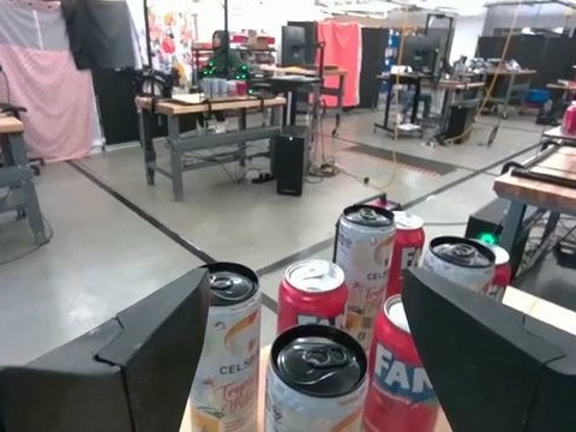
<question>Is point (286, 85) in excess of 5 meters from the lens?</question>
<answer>no</answer>
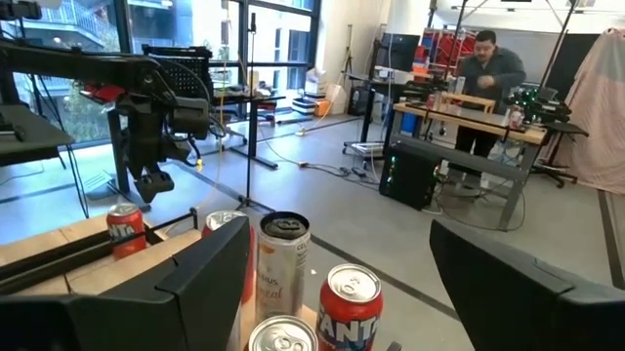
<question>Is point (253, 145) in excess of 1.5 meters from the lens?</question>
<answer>yes</answer>
